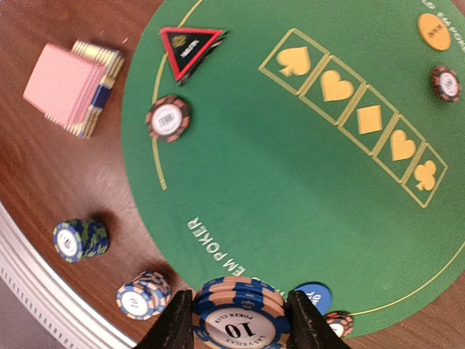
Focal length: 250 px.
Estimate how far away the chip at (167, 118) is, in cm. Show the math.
Real size ≈ 4.3 cm
Edge pixels: (152, 138), (182, 100)
Apparent size = √((182 - 152)² + (138 - 100)²) = 48 px
Depth = focal length · real size / apparent size = 250 · 4.3 / 48 = 22.4 cm
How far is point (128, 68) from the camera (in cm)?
22.1
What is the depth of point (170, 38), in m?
0.205
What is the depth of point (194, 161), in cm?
22.1
